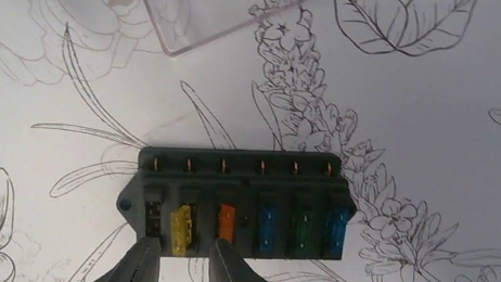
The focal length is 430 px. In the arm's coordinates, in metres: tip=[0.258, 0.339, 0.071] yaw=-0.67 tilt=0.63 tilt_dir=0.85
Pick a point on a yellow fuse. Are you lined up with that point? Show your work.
Yellow fuse: at (180, 218)
Spot straight below the gripper: (174, 224)
Offset right in the picture ≈ 0.002 m
Offset up in the picture ≈ 0.003 m
Picture right, in the arm's axes = (cos(yaw), sin(yaw)) = (cos(-0.67), sin(-0.67)) = (0.784, -0.621)
Picture up, in the arm's axes = (-sin(yaw), cos(yaw)) = (0.621, 0.784)
Move = offset right × picture right + offset up × picture up = 0.002 × (0.784, -0.621) + 0.003 × (0.621, 0.784) = (0.003, 0.001) m
Goal = tip + move = (0.258, 0.339) + (0.003, 0.001) = (0.261, 0.340) m
Distance to move = √(0.003² + 0.001²) = 0.003 m
Lined up (within 0.02 m)? 0.003 < 0.02, so yes
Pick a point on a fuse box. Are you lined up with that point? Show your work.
Fuse box: at (279, 204)
Spot straight below the gripper: (174, 224)
Offset right in the picture ≈ 0.043 m
Offset up in the picture ≈ 0.006 m
Picture right, in the arm's axes = (cos(yaw), sin(yaw)) = (cos(-0.67), sin(-0.67)) = (0.784, -0.621)
Picture up, in the arm's axes = (-sin(yaw), cos(yaw)) = (0.621, 0.784)
Move = offset right × picture right + offset up × picture up = 0.043 × (0.784, -0.621) + 0.006 × (0.621, 0.784) = (0.037, -0.022) m
Goal = tip + move = (0.258, 0.339) + (0.037, -0.022) = (0.295, 0.317) m
Distance to move = √(0.037² + (-0.022)²) = 0.043 m
Lined up (within 0.02 m)? 0.043 ≥ 0.02, so no
